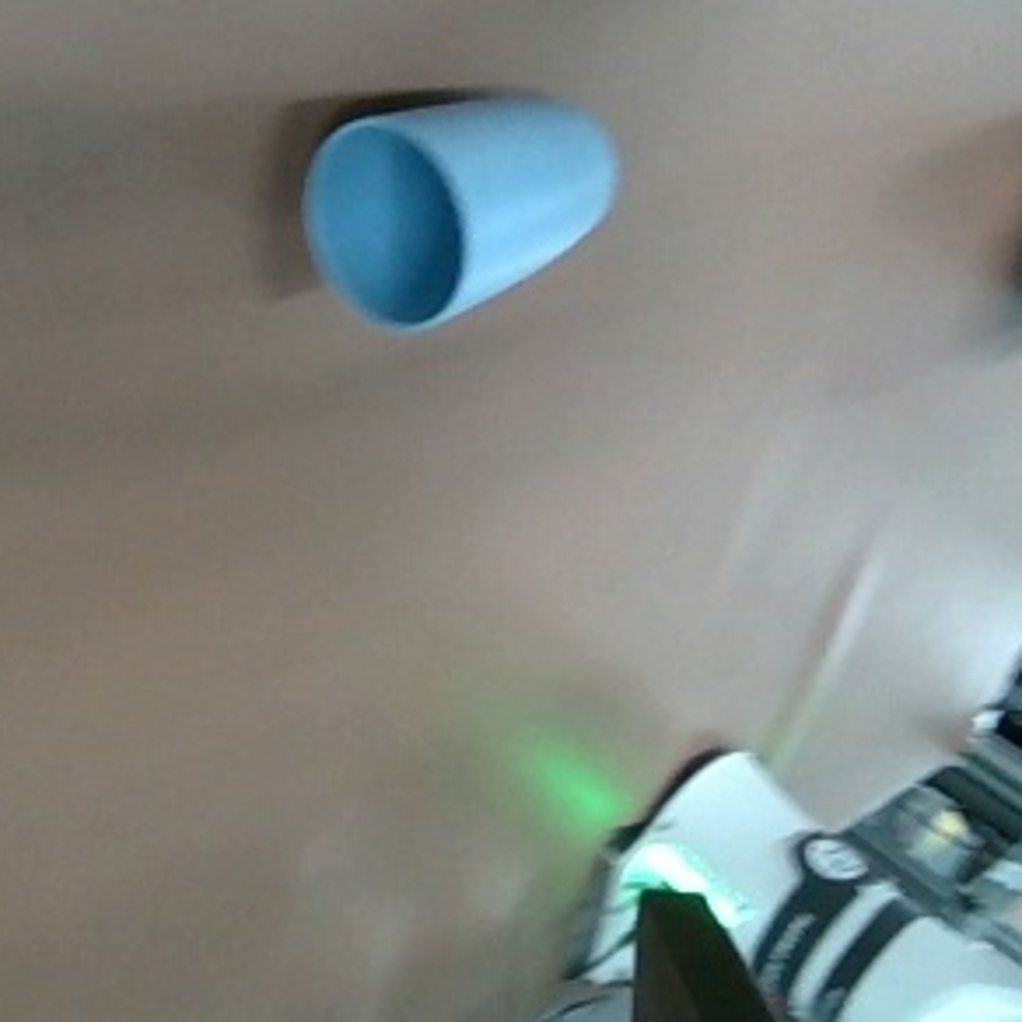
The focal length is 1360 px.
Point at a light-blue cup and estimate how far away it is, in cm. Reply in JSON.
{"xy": [407, 250], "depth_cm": 51.0}
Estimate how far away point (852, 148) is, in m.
0.75
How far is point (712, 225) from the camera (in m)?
0.69
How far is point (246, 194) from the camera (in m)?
0.49
